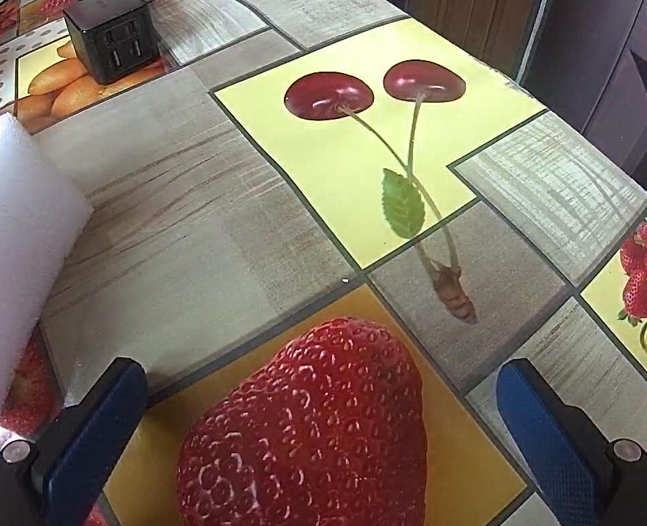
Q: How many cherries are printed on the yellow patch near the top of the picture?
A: Two cherries
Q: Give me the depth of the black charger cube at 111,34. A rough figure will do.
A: 17 cm
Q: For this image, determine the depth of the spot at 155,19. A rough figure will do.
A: 23 cm
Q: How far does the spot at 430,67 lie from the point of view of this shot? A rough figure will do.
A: 18 cm
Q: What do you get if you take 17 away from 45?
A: Taking 17 away from 45 leaves 28.
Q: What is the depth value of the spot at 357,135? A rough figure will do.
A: 16 cm
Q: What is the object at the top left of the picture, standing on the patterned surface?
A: A black charger cube
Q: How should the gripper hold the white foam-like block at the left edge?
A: Grip it gently by its sides, since it looks soft and could be dented by a hard squeeze.
